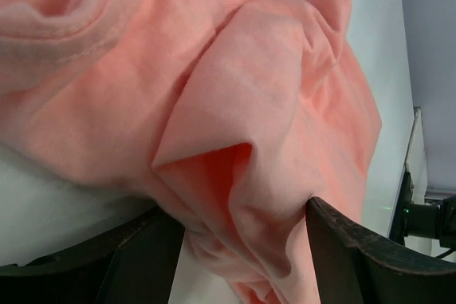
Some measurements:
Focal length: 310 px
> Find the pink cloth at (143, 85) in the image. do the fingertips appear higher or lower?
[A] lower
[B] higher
A
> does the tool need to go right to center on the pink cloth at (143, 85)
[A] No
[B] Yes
A
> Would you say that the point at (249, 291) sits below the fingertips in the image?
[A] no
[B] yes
B
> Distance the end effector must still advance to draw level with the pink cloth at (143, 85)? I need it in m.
0.005 m
